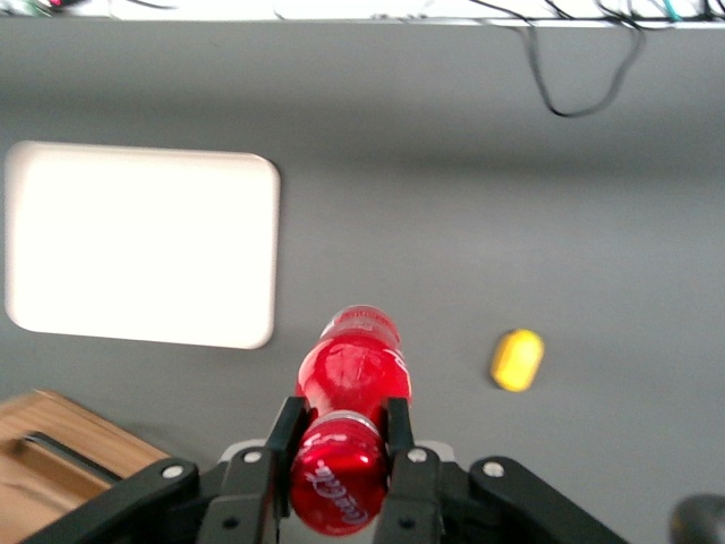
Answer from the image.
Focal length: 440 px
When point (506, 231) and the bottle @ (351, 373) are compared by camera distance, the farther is point (506, 231).
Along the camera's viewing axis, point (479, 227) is 23 in out.
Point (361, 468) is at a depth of 4 in.
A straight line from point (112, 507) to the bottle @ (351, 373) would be 3 in long.
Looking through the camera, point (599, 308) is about 24 in away.
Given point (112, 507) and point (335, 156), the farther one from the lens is point (335, 156).
